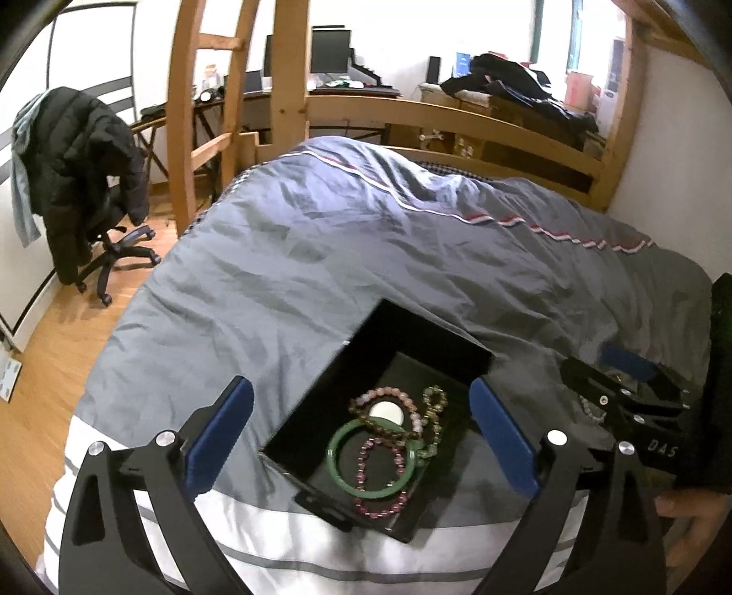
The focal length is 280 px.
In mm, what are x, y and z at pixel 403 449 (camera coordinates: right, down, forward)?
(36, 129, 226)

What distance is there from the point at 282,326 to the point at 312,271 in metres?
0.081

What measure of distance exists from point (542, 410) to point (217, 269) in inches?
15.64

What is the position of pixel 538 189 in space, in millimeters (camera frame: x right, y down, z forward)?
(423, -277, 546)

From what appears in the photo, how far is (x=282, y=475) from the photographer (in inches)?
6.24

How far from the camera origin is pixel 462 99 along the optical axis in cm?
83.4

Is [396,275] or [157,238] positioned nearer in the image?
[396,275]

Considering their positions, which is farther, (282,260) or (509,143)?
(509,143)

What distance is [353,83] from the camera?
1197mm

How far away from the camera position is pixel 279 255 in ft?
1.084

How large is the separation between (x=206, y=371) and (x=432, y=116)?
30.15 inches

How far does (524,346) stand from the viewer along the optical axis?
288 millimetres

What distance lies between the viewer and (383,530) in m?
0.134

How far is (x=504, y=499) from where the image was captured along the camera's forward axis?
0.184m

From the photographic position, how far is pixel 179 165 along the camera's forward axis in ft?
1.355

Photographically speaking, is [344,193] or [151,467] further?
[344,193]

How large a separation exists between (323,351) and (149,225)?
75.14 inches
